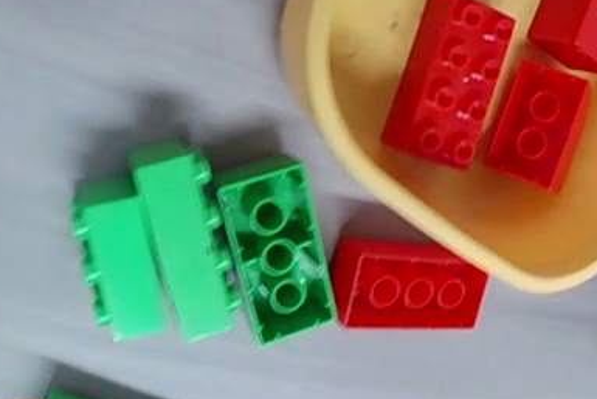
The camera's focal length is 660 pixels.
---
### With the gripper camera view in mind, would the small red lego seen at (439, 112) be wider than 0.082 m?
no

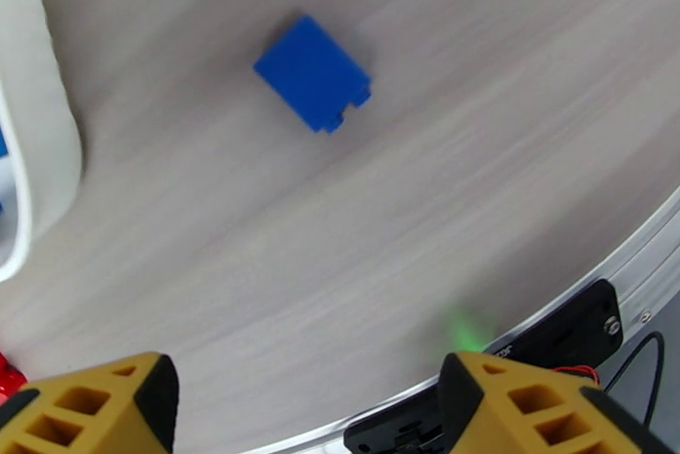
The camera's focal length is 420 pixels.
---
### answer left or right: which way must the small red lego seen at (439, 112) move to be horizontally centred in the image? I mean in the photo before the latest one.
left

